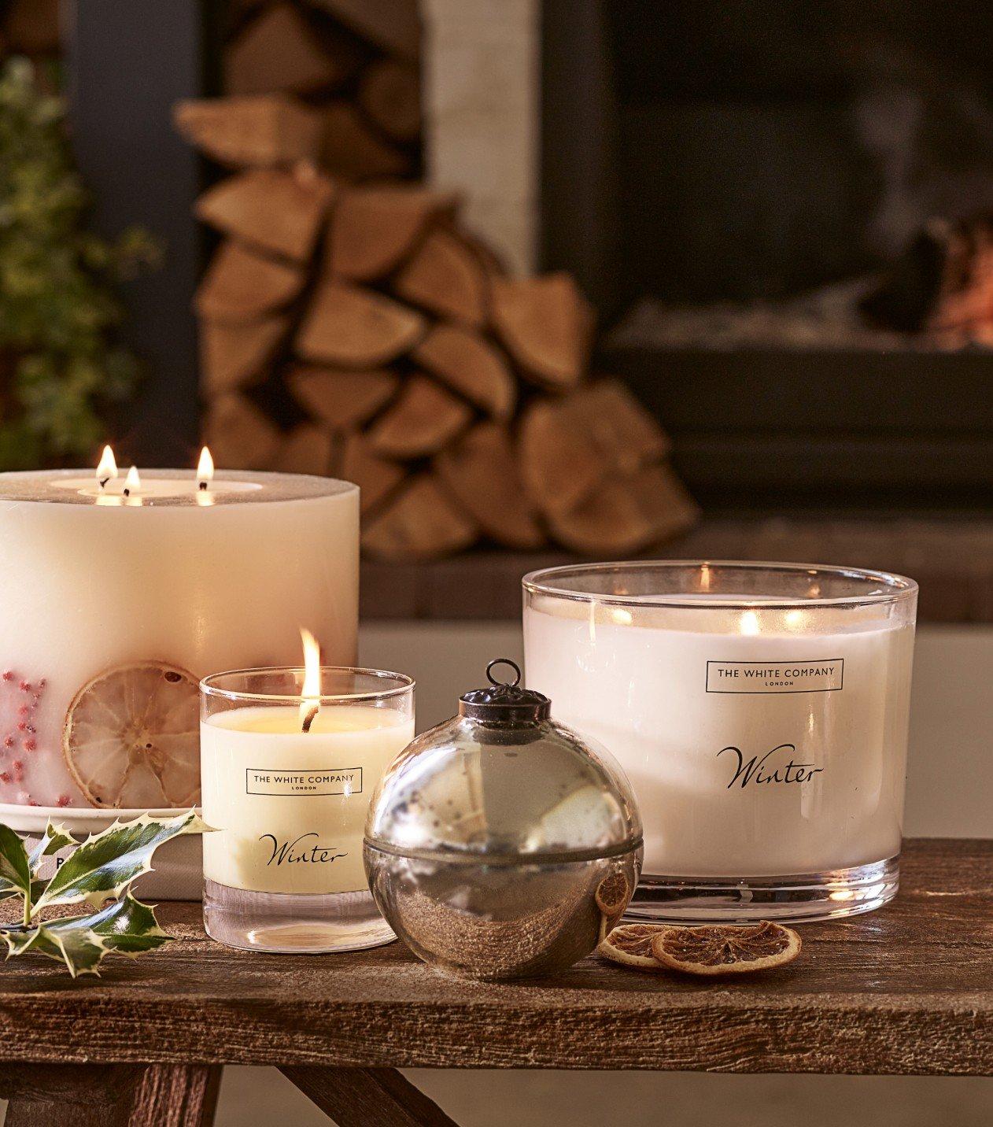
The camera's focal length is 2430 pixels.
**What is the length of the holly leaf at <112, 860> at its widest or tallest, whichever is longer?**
About 6.6 cm

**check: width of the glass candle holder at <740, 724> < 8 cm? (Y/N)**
N

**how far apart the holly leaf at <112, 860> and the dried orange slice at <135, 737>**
About 6.2 cm

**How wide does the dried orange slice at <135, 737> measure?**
About 5.3 cm

